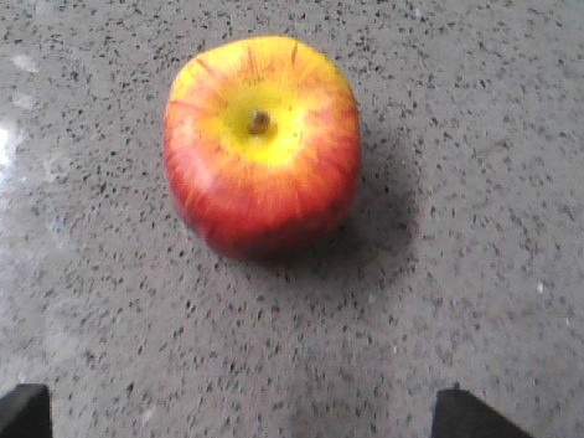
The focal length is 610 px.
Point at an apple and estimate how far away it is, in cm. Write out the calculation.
Location: (263, 129)
Opposite edges: (241, 39), (284, 250)
Span in the image = sqrt((284 - 241)^2 + (250 - 39)^2) = 215 px
Physical span: about 6.8 cm
Depth = focal length * physical span / span in the image = 610 * 6.8 / 215 = 19.3 cm
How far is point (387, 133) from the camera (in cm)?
25.7
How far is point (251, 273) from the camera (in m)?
0.244
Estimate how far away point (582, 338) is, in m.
0.243
